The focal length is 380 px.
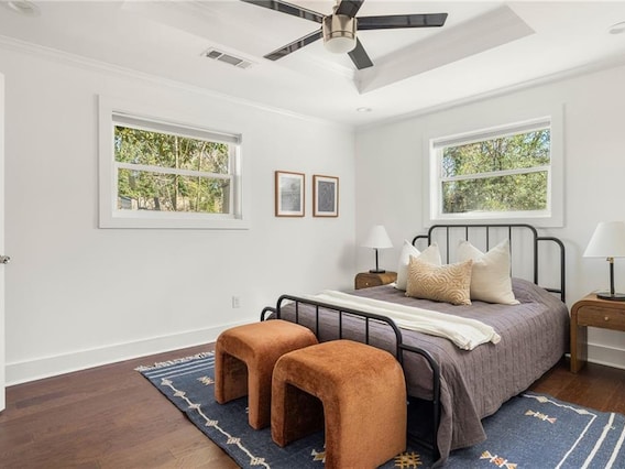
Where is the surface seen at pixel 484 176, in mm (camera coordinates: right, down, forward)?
(1787, -599, 3937)

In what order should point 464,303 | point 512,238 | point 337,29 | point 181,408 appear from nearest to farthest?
point 337,29 → point 181,408 → point 464,303 → point 512,238

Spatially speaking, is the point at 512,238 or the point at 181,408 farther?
the point at 512,238

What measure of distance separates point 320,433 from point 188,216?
97.0 inches

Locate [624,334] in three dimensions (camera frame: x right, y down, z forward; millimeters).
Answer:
(2439, 778, 2937)

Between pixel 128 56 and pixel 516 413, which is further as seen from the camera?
pixel 128 56

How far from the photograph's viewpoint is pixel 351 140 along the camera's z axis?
5143 mm

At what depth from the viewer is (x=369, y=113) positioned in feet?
14.6

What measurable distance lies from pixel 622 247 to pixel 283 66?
2916mm

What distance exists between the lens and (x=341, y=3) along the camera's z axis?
190 cm

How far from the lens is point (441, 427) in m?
1.76

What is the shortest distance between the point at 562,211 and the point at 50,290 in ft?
13.8

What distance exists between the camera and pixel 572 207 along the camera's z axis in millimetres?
3233

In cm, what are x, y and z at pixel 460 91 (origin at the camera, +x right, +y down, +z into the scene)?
(143, -137, 367)

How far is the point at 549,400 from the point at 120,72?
404 cm

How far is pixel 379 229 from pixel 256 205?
1435 mm

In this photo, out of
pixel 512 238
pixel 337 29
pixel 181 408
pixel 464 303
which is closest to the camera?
pixel 337 29

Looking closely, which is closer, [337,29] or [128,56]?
[337,29]

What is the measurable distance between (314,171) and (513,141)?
2.20 m

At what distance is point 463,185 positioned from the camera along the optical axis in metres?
4.14

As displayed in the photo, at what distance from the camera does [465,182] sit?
412 centimetres

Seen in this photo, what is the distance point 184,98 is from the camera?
367 centimetres

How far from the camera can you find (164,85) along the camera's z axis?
3535mm
